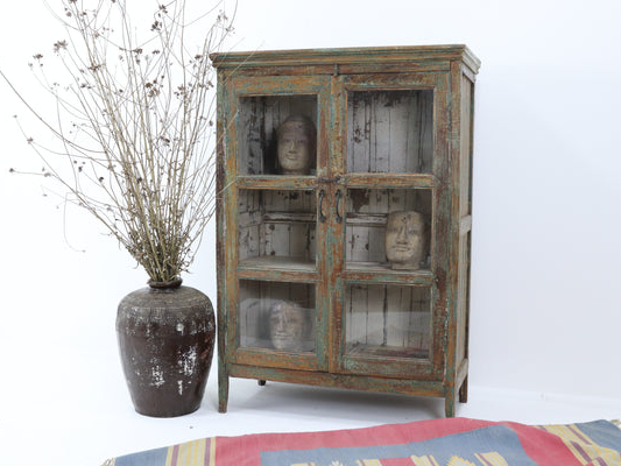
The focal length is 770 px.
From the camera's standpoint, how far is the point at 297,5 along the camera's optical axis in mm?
3711

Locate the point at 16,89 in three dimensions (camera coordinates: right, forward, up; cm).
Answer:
(-160, 420, 79)

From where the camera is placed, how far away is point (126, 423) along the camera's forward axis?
3194 mm

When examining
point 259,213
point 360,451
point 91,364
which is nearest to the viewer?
point 360,451

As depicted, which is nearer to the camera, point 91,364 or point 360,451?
point 360,451

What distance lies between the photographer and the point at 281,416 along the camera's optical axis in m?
3.30

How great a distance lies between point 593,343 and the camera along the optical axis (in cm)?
348

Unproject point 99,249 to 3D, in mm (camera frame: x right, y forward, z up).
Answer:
(-1148, 4183, -92)

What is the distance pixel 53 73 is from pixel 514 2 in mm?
2397

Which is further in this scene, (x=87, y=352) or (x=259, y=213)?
(x=87, y=352)

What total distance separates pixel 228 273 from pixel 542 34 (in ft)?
5.72

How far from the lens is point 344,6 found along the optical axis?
143 inches

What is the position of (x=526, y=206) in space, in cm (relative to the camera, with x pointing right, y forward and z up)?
(98, 351, 12)

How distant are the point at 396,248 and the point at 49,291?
2.17 m

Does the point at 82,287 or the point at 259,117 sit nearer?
the point at 259,117

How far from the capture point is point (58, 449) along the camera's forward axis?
2.90 metres

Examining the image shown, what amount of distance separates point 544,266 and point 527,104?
74 centimetres

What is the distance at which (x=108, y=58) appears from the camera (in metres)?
4.02

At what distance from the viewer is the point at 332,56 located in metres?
3.06

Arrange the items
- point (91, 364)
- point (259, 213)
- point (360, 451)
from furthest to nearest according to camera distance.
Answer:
1. point (91, 364)
2. point (259, 213)
3. point (360, 451)

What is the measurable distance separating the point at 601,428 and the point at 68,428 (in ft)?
6.97

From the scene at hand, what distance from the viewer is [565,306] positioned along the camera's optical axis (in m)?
3.50

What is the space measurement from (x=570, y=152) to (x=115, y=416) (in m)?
2.30
